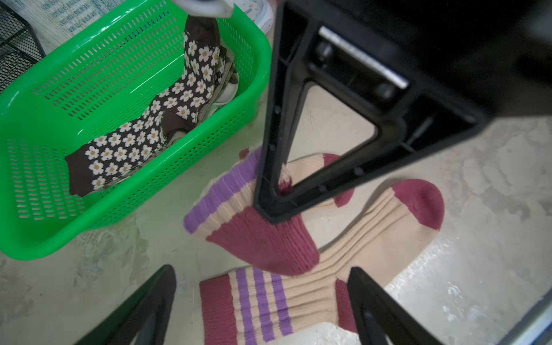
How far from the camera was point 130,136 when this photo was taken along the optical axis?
0.966ft

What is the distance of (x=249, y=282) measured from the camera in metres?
0.245

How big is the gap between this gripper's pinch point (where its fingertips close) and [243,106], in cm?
17.3

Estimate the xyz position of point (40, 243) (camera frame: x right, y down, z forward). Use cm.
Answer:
(-23.4, 7.4, 19.9)

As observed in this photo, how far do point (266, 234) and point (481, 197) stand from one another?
0.968 ft

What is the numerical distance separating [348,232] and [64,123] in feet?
1.543

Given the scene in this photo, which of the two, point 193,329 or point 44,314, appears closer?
point 193,329

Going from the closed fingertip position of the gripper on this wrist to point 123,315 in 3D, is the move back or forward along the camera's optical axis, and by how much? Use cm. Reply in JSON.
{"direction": "back", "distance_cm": 3.0}

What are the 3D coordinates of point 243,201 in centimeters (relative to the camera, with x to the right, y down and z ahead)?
(-1.3, 1.7, 10.3)

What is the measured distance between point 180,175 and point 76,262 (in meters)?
0.190

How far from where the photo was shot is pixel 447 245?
22.6 centimetres

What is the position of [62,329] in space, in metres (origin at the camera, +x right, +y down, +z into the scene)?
(-0.277, 0.205, 0.260)

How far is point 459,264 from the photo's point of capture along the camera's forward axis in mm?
220

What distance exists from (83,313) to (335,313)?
332mm

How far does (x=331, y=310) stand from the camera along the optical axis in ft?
0.735

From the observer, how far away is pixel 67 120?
323 mm

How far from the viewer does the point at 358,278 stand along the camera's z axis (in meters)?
0.086

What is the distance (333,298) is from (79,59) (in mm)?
474

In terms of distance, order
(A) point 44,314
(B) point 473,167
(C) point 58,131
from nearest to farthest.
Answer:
1. (B) point 473,167
2. (A) point 44,314
3. (C) point 58,131

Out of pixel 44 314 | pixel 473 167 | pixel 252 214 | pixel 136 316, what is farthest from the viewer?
pixel 44 314

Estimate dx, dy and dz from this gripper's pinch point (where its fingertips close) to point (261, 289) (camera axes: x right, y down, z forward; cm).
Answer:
(-0.7, 9.2, 14.5)

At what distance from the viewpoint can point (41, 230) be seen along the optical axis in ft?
0.744

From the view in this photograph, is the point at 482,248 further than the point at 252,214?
Yes

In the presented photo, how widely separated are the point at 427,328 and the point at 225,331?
0.226 m

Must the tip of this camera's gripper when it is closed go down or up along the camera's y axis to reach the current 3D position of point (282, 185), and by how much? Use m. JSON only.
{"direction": "up", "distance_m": 0.043}

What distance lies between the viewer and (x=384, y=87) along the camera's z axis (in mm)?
57

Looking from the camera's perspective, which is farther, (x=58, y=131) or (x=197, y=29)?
(x=58, y=131)
